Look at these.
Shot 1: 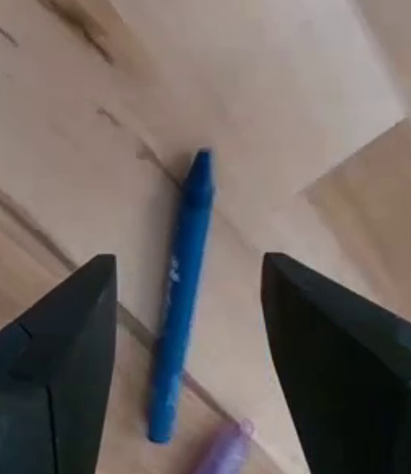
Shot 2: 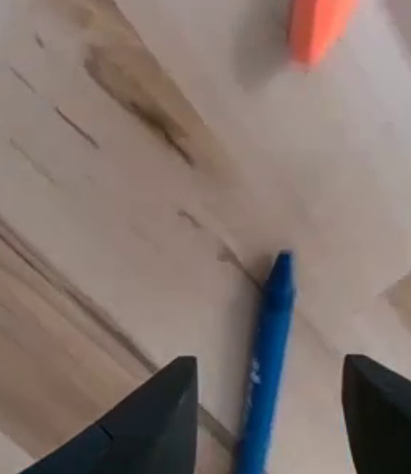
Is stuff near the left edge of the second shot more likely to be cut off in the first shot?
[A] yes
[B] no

A

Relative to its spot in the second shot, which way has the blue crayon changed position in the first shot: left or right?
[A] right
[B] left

B

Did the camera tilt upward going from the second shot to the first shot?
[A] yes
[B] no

B

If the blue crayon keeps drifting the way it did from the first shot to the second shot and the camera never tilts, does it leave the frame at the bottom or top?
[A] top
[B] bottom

B

